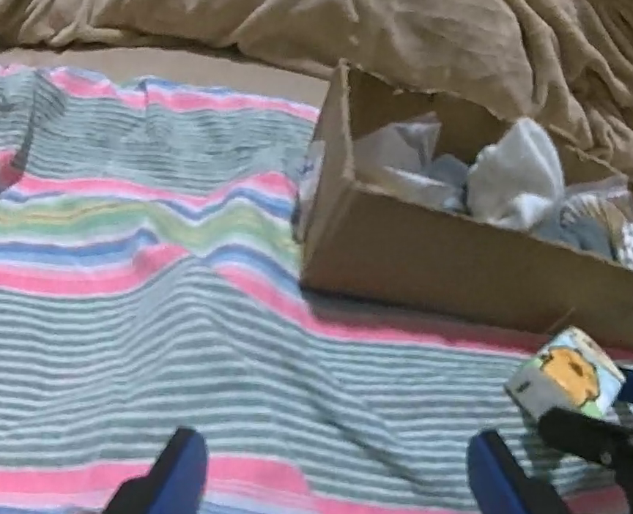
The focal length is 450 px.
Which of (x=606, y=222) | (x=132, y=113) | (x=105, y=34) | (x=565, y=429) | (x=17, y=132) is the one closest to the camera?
(x=565, y=429)

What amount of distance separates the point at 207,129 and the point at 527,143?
200mm

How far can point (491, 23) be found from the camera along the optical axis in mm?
428

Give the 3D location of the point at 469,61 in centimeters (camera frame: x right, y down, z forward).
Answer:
(16.2, -21.8, 43.9)

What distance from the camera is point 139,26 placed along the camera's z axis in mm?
411

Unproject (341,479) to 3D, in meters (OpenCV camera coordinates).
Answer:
(0.009, 0.082, 0.153)

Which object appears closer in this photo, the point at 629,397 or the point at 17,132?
the point at 629,397

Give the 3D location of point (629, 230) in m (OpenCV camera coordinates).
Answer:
(0.198, -0.025, 0.236)

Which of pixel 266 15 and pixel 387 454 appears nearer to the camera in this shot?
pixel 387 454

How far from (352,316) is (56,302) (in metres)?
0.139

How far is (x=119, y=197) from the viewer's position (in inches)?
9.30

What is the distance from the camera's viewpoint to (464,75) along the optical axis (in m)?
0.449

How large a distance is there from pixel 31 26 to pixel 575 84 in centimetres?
64.7

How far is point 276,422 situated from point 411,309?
105 millimetres

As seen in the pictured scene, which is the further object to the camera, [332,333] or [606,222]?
[606,222]

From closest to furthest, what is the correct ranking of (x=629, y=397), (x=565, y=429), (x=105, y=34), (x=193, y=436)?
(x=193, y=436) < (x=565, y=429) < (x=629, y=397) < (x=105, y=34)

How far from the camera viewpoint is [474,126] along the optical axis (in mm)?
270

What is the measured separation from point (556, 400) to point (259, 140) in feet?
0.743

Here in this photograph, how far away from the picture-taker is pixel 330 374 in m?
0.176

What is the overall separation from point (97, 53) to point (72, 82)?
0.170m

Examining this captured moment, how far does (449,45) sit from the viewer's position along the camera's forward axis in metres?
0.431

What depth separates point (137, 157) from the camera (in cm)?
26.5

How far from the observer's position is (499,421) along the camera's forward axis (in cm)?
18.4
